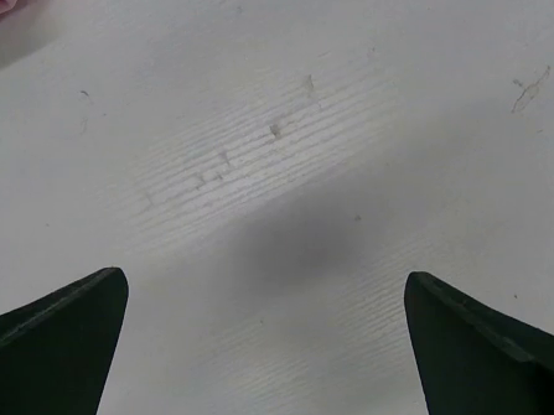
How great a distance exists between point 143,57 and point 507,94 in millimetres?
188

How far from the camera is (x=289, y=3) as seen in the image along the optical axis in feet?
0.817

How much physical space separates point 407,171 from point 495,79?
6.3cm

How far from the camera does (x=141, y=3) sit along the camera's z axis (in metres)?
0.253

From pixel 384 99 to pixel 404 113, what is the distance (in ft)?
0.040

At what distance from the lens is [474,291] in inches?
9.88

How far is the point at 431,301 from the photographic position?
0.401 feet

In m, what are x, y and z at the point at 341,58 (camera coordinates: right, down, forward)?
(0.033, -0.076, 0.249)

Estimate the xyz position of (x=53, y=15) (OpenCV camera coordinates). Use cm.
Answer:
(-11.7, -10.0, 25.6)

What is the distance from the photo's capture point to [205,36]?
0.828 feet

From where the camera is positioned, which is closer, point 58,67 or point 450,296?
point 450,296

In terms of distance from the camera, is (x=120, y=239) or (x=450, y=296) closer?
(x=450, y=296)

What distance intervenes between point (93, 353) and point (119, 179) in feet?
0.483

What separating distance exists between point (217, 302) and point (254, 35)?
141 millimetres

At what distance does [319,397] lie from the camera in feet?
0.849

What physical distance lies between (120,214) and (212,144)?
2.45 inches

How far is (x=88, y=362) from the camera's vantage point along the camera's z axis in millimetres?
123

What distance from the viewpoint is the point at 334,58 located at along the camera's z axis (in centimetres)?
24.9

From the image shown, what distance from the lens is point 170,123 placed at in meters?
0.256

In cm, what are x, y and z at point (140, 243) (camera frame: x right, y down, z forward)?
(-7.3, 1.9, 26.0)

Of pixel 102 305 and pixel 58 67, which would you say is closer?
pixel 102 305
